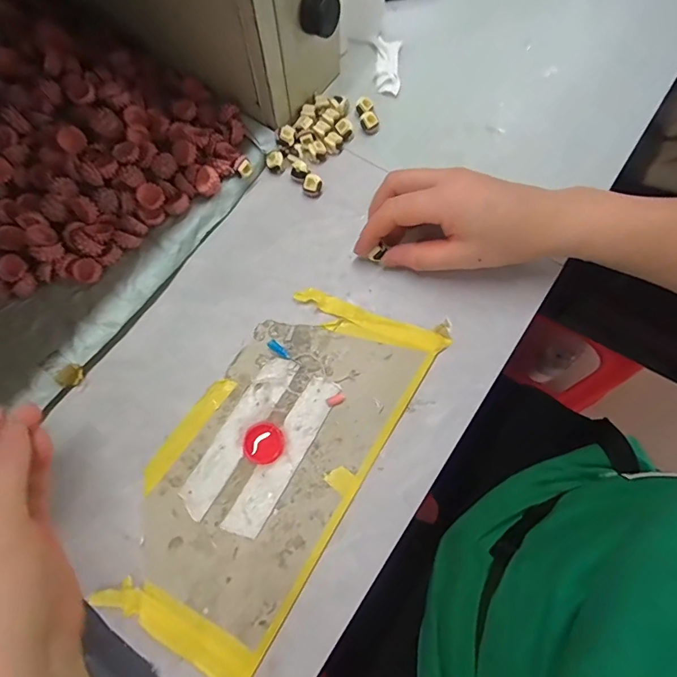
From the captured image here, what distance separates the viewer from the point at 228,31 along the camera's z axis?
12.09 inches

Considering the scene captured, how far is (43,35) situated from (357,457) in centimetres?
40.2

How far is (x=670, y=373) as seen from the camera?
59.8 cm

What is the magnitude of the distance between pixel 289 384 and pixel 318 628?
0.151 m

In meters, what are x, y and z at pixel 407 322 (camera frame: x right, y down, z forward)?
(0.052, -0.012, 0.319)

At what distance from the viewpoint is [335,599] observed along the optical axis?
0.258m

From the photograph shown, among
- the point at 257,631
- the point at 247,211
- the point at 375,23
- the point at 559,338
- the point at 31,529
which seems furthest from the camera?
the point at 559,338

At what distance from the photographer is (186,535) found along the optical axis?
0.268 metres

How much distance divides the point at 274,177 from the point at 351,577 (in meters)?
0.317

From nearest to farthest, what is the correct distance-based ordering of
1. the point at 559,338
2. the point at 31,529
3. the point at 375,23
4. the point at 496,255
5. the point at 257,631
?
the point at 31,529 < the point at 257,631 < the point at 496,255 < the point at 375,23 < the point at 559,338

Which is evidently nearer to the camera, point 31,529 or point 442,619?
point 31,529

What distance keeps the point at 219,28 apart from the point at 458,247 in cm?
23.9

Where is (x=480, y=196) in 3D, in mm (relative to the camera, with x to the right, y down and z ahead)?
(94, -94, 278)

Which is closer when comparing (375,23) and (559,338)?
(375,23)

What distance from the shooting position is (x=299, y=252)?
342 millimetres

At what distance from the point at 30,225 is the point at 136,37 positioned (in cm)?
20.3

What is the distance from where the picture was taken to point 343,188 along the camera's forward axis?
36.4 centimetres

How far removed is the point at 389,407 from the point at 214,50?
0.311 m

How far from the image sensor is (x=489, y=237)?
28.6cm

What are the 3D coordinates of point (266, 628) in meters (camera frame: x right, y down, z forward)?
(-0.043, 0.172, 0.249)

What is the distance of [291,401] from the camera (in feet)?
0.977

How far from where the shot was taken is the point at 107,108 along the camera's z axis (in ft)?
1.088
